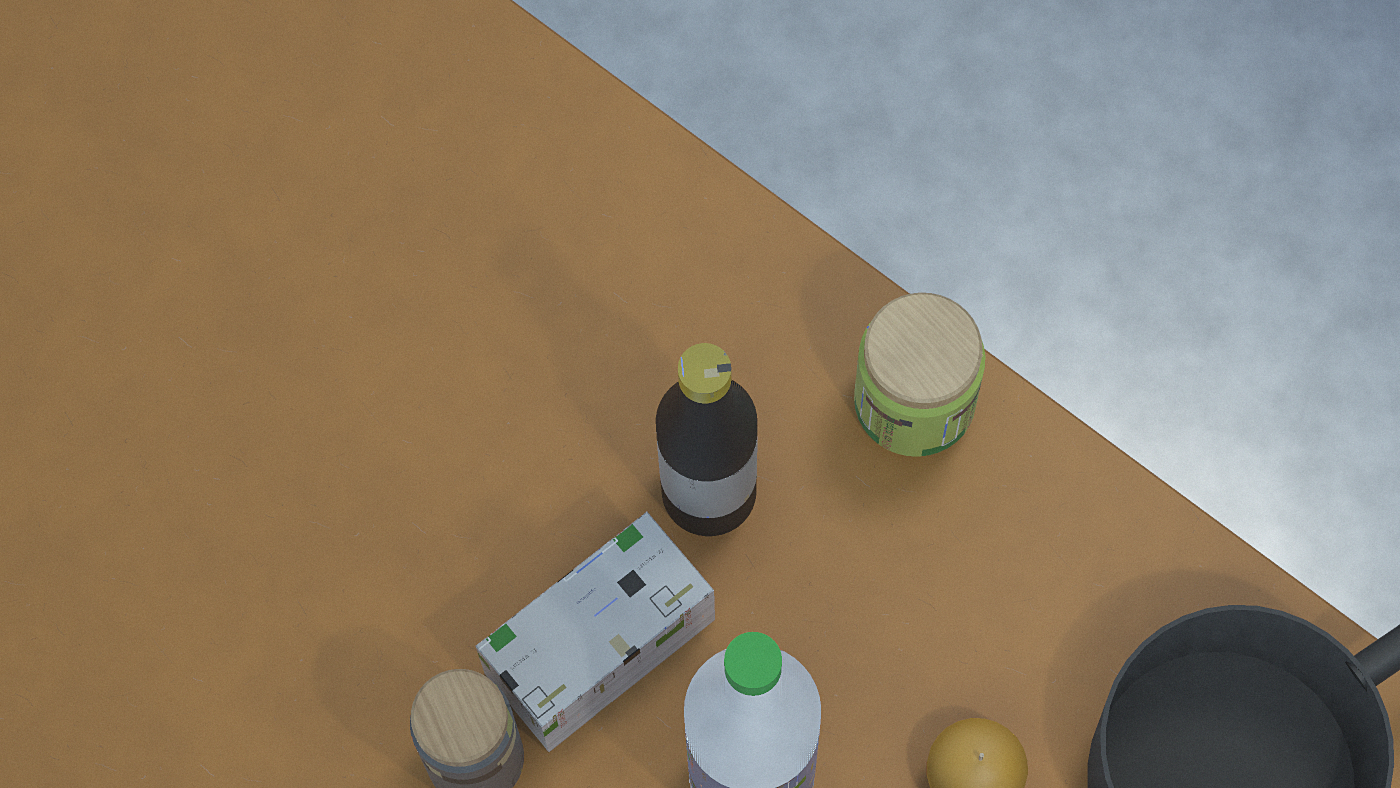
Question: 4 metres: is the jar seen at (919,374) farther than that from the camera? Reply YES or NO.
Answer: NO.

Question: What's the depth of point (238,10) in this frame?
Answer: 2.02 metres.

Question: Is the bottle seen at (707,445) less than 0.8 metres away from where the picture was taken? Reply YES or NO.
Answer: NO.

